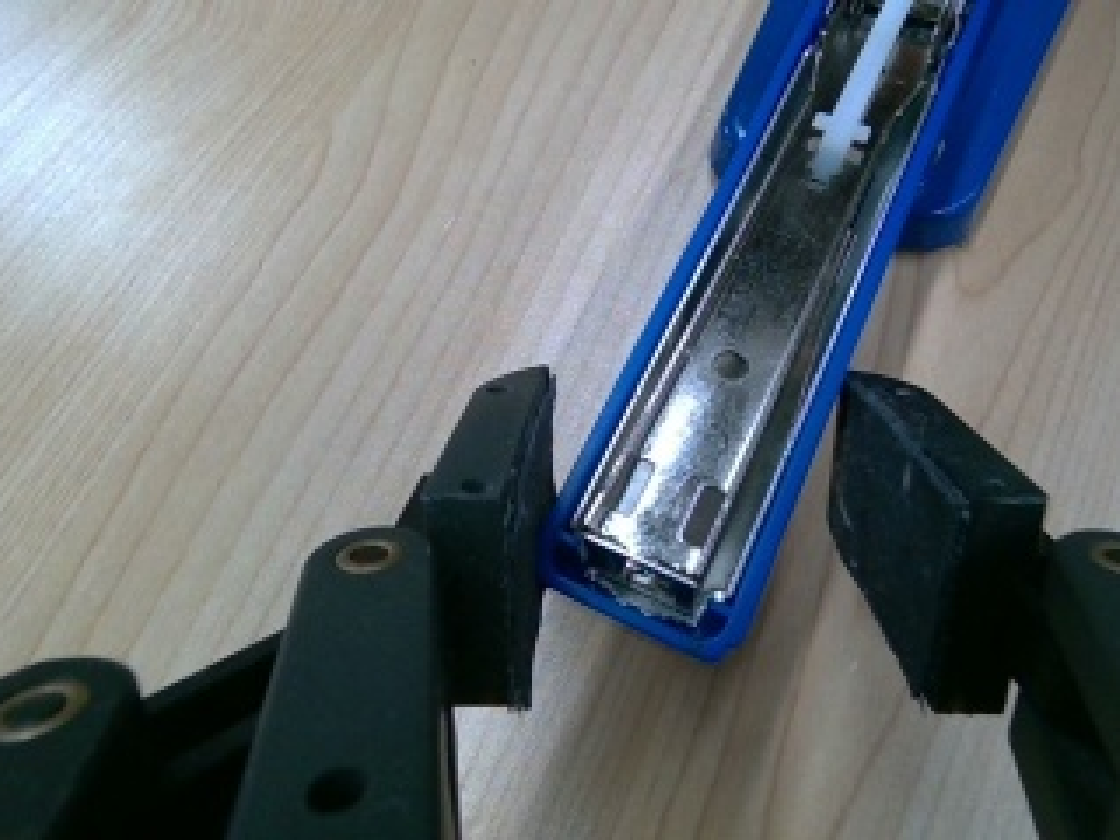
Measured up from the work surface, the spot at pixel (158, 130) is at 0.0 centimetres.
